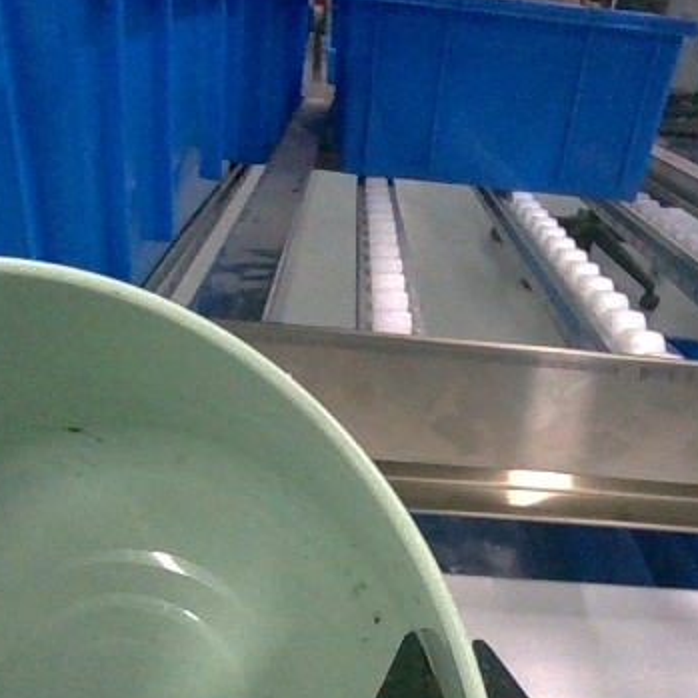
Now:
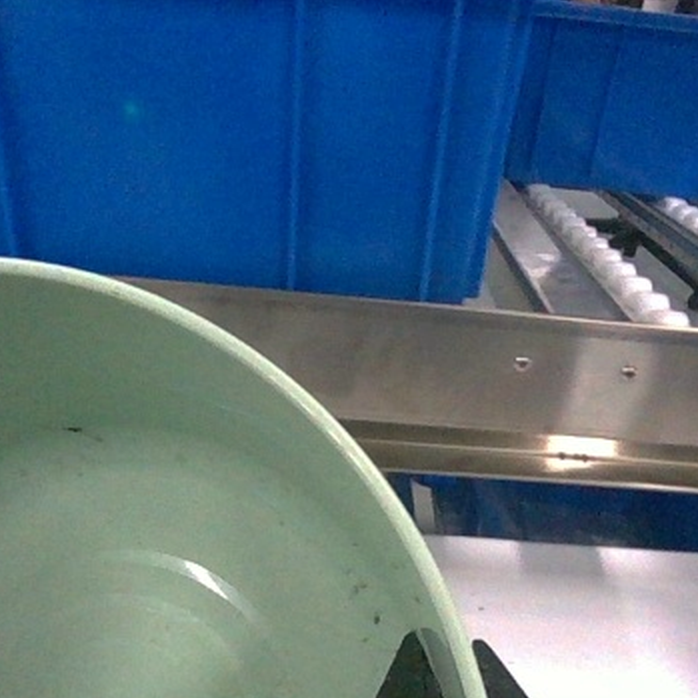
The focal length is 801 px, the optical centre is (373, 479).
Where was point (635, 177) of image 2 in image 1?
[478, 167]
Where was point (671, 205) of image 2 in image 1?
[513, 197]
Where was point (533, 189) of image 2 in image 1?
[365, 179]
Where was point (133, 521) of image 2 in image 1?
moved
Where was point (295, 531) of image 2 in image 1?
moved
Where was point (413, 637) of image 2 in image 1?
on the gripper
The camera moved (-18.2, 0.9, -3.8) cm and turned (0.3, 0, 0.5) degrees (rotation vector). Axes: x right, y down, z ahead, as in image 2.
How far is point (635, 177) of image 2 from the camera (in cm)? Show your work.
In image 1: (478, 167)
Lens distortion: small
Without the rotation = (478, 167) rotated by (-0.3, 0, -0.5) degrees = (475, 171)
Disparity in x = 475 − 635 = -160 px
Pixels from centre = 475 − 373 = 102 px
Depth = (focal length × move right − pixels from centre × move ahead) / disparity = (801 × (-18.2) − 102 × (-3.8)) / (-160) = (-14578.2 − (-387.6)) / (-160) = -14190.6 / (-160) = 88.7 cm
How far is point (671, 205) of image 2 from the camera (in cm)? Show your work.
In image 1: (513, 197)
Lens distortion: small
Without the rotation = (513, 197) rotated by (-0.3, 0, -0.5) degrees = (510, 200)
Disparity in x = 510 − 671 = -161 px
Pixels from centre = 510 − 373 = 137 px
Depth = (focal length × move right − pixels from centre × move ahead) / disparity = (801 × (-18.2) − 137 × (-3.8)) / (-161) = (-14578.2 − (-520.6)) / (-161) = -14057.6 / (-161) = 87.3 cm
